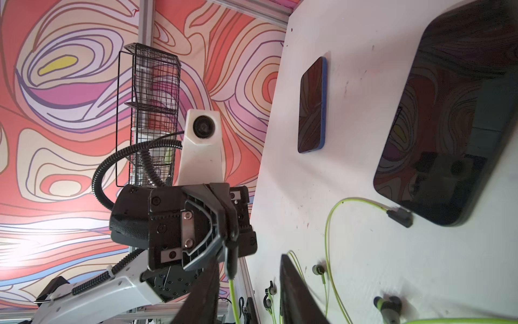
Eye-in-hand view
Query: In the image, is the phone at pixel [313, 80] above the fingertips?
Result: Yes
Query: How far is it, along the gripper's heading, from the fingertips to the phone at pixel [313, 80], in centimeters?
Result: 29.0
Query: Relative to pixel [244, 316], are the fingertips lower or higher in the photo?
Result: Higher
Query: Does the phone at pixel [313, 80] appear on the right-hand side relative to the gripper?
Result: Yes
